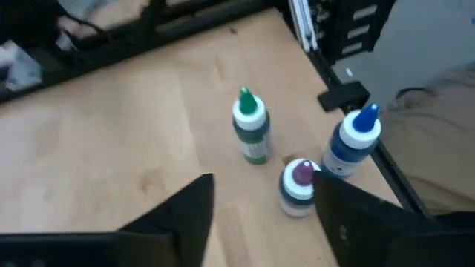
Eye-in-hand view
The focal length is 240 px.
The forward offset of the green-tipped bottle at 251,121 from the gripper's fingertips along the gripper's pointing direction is 8.6 cm.
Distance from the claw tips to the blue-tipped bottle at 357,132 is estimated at 10.3 cm.
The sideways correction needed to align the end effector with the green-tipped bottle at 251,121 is 0.1 cm to the left.
